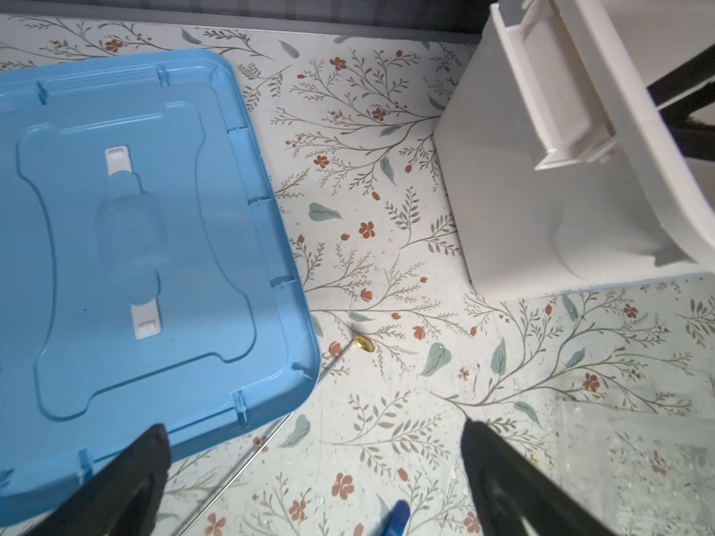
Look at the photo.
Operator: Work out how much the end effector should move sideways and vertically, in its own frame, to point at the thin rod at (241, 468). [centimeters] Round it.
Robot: left 5 cm and down 13 cm
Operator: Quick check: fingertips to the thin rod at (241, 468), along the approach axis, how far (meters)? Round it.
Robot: 0.07 m
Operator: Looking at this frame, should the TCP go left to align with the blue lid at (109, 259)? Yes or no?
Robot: yes
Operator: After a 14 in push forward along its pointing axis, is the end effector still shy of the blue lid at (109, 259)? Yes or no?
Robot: no
